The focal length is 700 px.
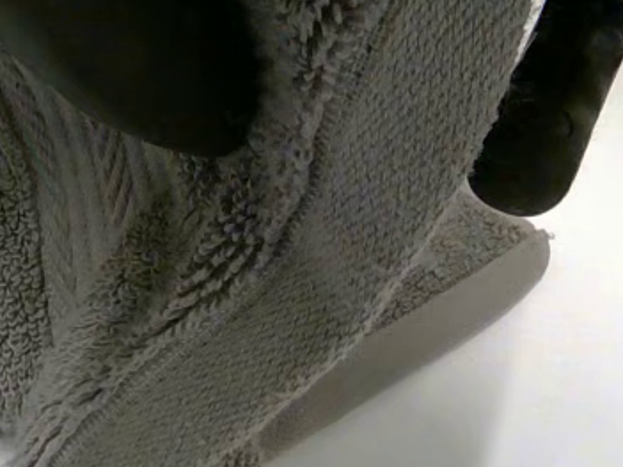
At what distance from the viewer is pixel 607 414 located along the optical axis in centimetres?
24.5

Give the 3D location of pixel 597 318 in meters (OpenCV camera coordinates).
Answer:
(0.115, 0.034, 0.283)

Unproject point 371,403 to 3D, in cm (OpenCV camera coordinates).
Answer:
(1.8, 5.2, 21.5)

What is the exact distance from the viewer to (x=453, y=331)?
247 mm

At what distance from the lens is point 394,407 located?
0.711 feet

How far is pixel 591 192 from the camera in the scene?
361mm

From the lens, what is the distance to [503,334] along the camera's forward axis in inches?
10.12

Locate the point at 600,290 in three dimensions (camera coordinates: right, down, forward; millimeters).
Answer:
(122, 24, 298)

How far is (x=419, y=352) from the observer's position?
0.234 m

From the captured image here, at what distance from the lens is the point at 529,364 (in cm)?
25.0

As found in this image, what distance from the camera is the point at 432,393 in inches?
8.90

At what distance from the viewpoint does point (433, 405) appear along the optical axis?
0.730 ft
